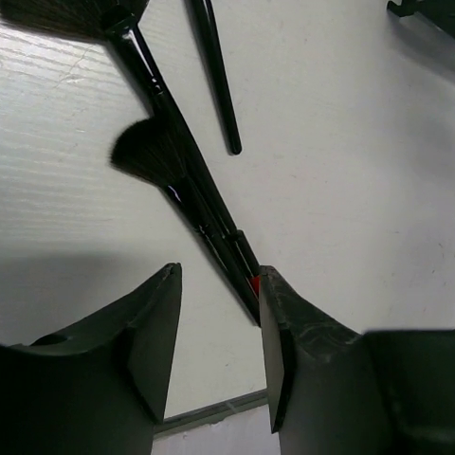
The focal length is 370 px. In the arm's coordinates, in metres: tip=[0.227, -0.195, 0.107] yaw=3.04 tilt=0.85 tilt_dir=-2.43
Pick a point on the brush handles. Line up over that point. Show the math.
Brush handles: pixel (194, 194)
Where the gripper would land: (127, 221)
Offset right in the image ≈ 0.040 m
Offset up in the image ≈ 0.013 m
Image right, in the arm's axes = (cos(yaw), sin(yaw)) = (cos(3.04), sin(3.04)) = (-0.995, 0.101)
Image up, in the arm's axes = (-sin(yaw), cos(yaw)) = (-0.101, -0.995)
Move = offset right × image right + offset up × image up = 0.040 × (-0.995, 0.101) + 0.013 × (-0.101, -0.995) = (-0.041, -0.009) m
New position = tip + move = (0.227, -0.195) + (-0.041, -0.009) = (0.186, -0.204) m
Length of the move = √((-0.041)² + (-0.009)²) = 0.042 m
Lined up before the move (within 0.02 m)? 0.042 ≥ 0.02, so no
